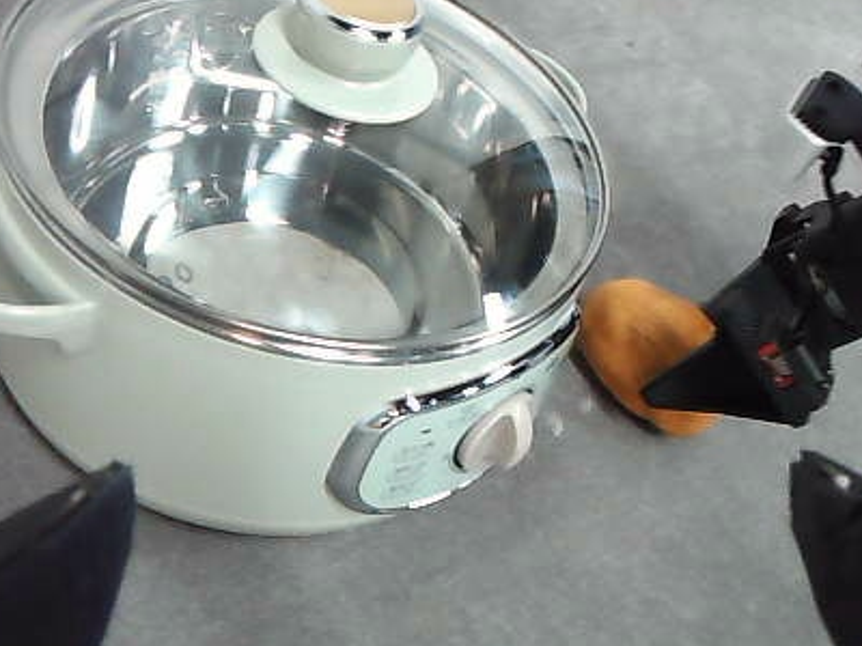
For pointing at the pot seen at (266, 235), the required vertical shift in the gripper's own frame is down.
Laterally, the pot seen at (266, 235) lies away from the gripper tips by 10 centimeters left.
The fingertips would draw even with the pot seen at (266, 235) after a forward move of 36 centimeters.
